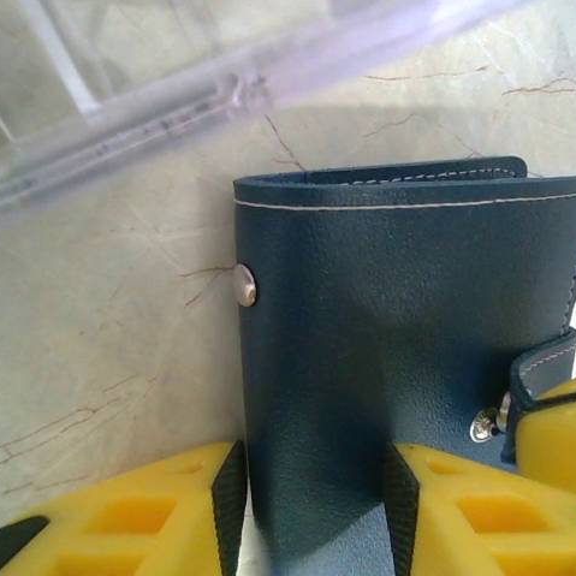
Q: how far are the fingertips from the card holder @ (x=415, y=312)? 3.7 cm
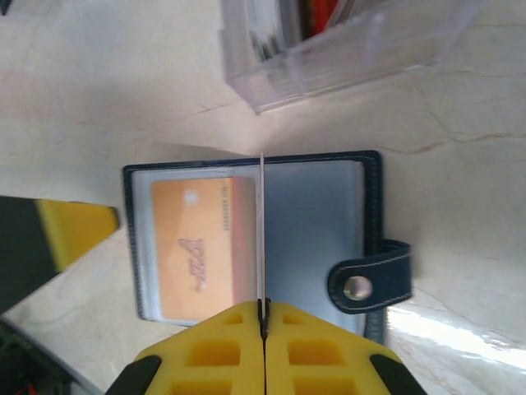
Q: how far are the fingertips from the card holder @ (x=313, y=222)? 7.3 cm
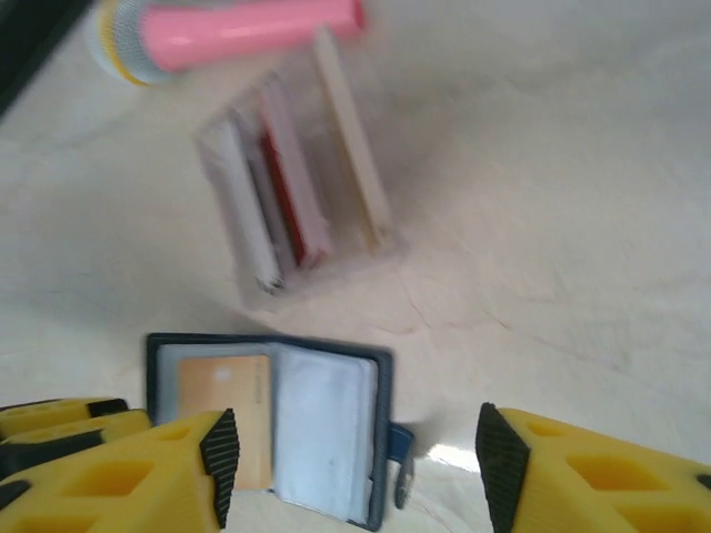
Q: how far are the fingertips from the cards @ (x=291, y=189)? 12.6 cm
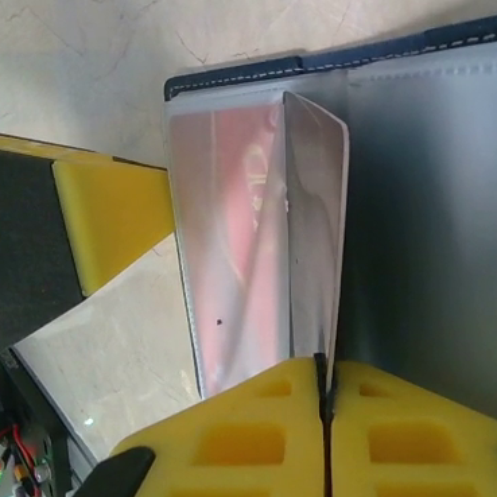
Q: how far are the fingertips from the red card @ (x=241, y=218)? 5.4 cm
